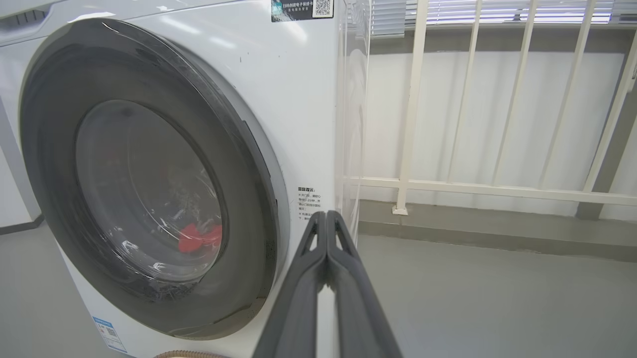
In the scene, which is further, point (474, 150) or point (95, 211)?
point (474, 150)

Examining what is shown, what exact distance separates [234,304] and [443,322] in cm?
64.2

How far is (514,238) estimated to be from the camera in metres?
1.032

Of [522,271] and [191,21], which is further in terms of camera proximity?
[522,271]

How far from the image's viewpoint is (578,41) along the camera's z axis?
2.806 ft

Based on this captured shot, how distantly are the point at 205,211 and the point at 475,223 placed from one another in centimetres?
117.0

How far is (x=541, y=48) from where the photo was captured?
0.941 meters

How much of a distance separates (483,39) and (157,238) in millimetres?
1367

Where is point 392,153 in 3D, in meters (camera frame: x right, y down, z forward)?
(0.368, -0.225, 1.241)

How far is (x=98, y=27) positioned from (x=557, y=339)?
44.58 inches

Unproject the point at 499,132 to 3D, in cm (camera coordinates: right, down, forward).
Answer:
(81.5, -30.0, 109.4)

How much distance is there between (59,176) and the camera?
0.395 metres

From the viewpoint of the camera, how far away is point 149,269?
44.4 centimetres

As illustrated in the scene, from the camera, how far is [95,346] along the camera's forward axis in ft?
2.101

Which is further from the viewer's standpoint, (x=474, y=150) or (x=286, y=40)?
(x=474, y=150)

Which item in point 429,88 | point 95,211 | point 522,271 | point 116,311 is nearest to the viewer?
point 95,211

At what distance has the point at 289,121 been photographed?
0.928 ft

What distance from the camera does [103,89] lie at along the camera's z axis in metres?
0.306

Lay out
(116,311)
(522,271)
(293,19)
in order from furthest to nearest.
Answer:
1. (522,271)
2. (116,311)
3. (293,19)

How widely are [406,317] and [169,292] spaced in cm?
64.1

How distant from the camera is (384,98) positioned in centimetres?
116.9

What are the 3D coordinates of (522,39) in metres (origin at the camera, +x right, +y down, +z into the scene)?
(0.828, -0.648, 0.959)

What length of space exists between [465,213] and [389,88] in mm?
731
